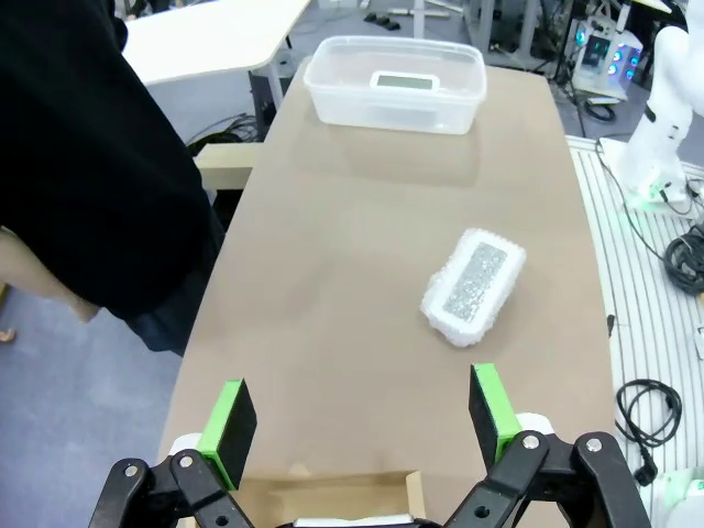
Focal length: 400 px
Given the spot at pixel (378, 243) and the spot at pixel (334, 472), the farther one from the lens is the spot at pixel (378, 243).
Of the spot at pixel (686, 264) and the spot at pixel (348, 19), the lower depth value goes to the spot at pixel (686, 264).
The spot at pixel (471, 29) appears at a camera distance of 2361 millimetres.
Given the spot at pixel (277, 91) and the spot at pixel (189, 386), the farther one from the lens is the spot at pixel (277, 91).
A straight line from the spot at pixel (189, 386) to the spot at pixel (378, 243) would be 341 millimetres long.
